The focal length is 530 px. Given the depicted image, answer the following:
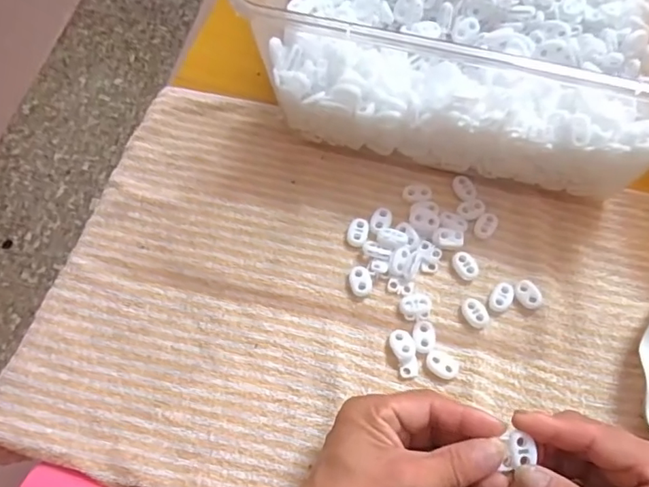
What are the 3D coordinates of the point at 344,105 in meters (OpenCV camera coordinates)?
(0.014, -0.094, 0.374)

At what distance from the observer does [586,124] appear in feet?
1.128

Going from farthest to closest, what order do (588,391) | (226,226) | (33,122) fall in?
(33,122)
(226,226)
(588,391)

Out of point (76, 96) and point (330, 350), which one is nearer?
point (330, 350)

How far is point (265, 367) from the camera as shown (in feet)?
1.166

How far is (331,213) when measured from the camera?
1.342 ft

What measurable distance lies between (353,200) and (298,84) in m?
0.095

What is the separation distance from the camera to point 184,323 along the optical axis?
369mm

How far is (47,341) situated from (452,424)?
0.267m

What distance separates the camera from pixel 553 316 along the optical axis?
0.367 m

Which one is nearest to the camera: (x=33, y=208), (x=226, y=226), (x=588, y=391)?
(x=588, y=391)

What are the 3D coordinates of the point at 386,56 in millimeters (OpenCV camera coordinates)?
(46, -136, 399)

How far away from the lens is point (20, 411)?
13.62 inches

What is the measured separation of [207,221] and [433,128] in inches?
6.94

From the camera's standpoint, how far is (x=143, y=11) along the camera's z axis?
1.214m

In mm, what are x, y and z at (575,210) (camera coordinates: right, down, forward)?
(197, -26, 409)

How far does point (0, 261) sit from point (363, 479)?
0.892 m

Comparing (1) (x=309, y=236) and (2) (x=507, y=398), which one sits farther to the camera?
(1) (x=309, y=236)

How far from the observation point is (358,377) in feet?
1.153

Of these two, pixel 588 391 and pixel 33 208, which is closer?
pixel 588 391

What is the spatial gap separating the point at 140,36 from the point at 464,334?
1.082 meters

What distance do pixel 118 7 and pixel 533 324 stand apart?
117.4 centimetres

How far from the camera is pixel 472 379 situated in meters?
0.347
